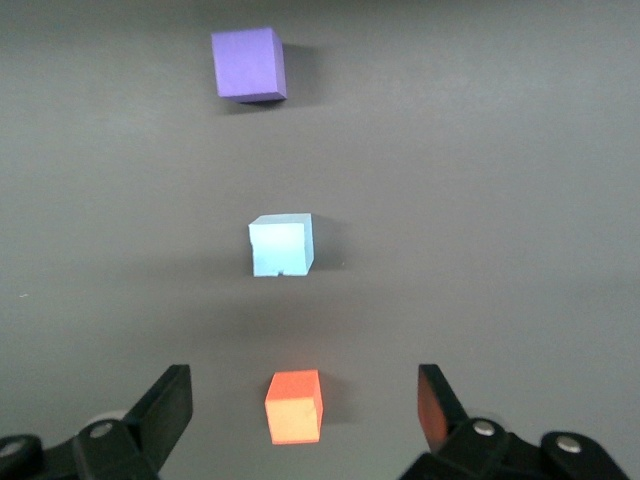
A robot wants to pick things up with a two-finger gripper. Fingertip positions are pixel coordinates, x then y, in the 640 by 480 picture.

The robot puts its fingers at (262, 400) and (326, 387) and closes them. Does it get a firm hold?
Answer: Yes

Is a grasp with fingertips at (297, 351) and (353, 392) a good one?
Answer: No

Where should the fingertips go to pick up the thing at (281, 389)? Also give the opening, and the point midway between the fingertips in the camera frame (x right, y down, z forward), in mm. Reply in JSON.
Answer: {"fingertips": [[267, 386], [323, 423]], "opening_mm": 90, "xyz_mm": [-35, 214, 503]}

